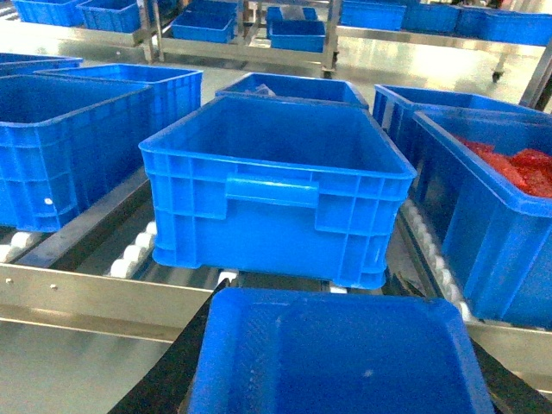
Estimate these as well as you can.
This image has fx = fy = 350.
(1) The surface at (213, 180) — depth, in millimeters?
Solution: Approximately 388 millimeters.
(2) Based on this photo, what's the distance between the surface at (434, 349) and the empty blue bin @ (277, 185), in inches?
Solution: Approximately 12.6 inches.
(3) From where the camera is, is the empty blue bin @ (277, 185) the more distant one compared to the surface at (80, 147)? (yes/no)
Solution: No.
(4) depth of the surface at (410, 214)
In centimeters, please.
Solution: Approximately 65.9 centimeters.
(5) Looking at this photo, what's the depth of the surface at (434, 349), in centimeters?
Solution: Approximately 6.3 centimeters.
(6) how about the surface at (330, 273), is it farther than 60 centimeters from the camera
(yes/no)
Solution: No.
